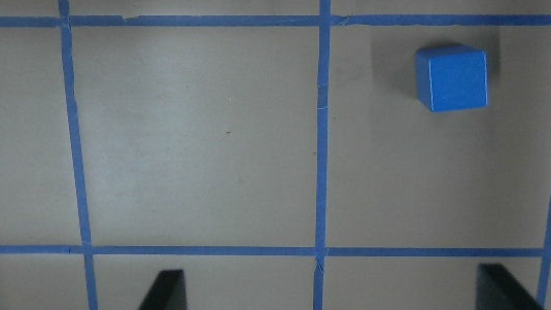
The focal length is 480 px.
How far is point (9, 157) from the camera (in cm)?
48.6
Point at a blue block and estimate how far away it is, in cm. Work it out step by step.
Position in the image: (451, 73)
Edge pixels: (416, 81), (486, 75)
Apparent size = sqrt((486 - 416)**2 + (81 - 75)**2) = 70 px
Real size ~ 6.2 cm
Distance from the camera = focal length * real size / apparent size = 480 * 6.2 / 70 = 42.5 cm
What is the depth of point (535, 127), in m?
0.47
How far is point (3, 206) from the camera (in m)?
0.50
